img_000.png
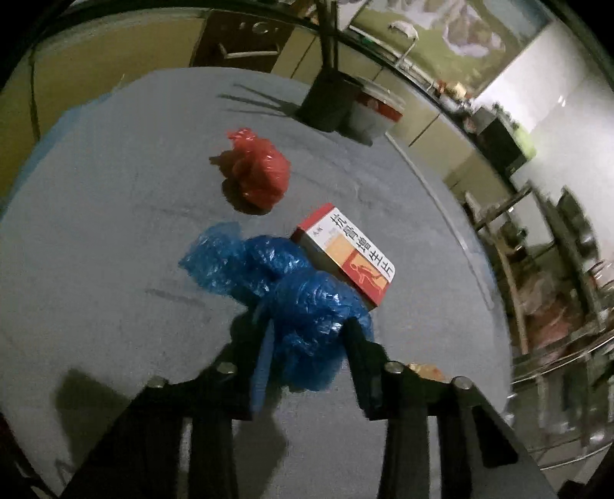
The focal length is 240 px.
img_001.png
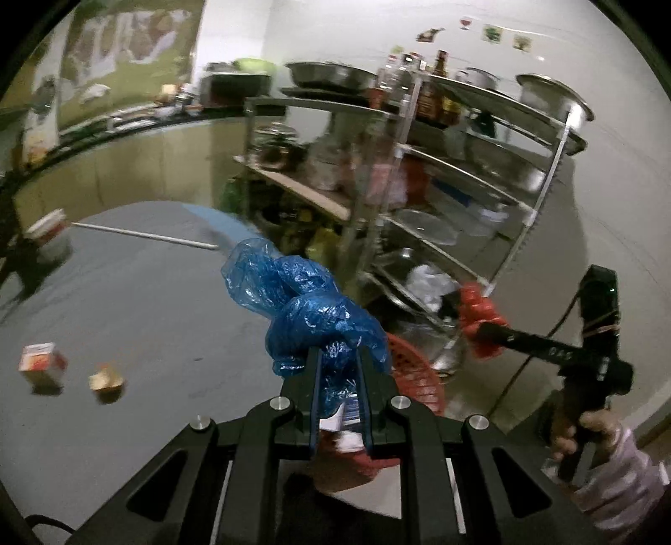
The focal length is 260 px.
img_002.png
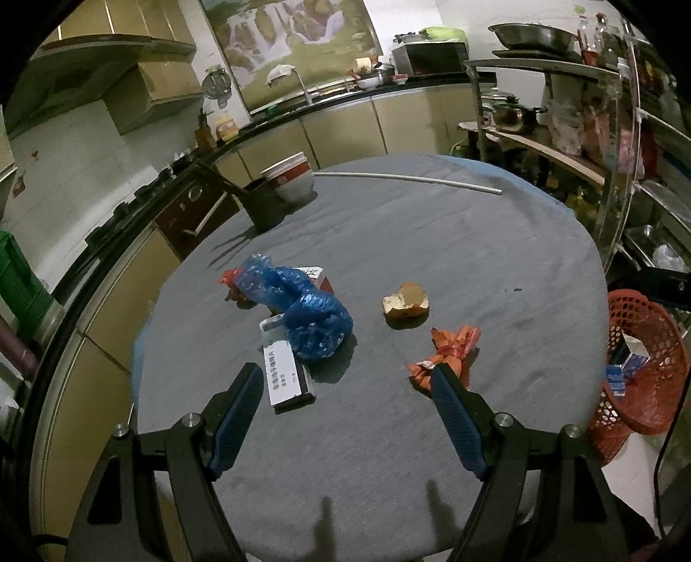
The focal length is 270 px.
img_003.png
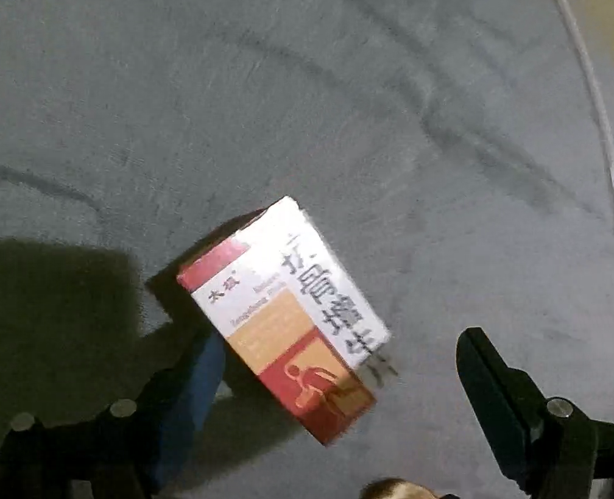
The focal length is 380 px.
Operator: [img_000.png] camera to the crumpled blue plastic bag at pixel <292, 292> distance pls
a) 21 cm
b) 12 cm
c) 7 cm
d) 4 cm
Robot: b
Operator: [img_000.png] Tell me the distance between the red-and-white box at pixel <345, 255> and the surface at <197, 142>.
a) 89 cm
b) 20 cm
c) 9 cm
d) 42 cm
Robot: b
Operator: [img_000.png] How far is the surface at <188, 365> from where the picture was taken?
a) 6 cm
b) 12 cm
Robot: b
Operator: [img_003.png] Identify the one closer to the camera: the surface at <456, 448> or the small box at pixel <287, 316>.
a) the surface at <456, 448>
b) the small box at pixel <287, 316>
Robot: b
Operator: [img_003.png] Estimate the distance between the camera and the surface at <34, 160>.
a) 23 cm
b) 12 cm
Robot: b
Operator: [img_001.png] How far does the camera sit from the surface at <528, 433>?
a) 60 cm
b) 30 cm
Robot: a
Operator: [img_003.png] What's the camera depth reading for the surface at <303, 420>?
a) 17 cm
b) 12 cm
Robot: b
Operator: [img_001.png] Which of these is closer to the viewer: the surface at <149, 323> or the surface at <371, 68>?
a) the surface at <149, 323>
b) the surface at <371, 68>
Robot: a
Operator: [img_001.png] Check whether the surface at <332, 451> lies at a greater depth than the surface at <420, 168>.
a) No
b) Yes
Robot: a
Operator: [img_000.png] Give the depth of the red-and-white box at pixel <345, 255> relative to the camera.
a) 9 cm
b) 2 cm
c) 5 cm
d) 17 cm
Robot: d
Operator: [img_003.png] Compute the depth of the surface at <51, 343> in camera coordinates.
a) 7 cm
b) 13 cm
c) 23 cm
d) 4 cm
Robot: b
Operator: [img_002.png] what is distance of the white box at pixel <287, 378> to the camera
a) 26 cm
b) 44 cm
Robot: a
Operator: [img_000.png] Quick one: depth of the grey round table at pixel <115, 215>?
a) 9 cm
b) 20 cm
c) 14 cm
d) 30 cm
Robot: c
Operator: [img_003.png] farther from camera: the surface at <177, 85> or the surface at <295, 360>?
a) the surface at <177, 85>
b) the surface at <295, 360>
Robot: a
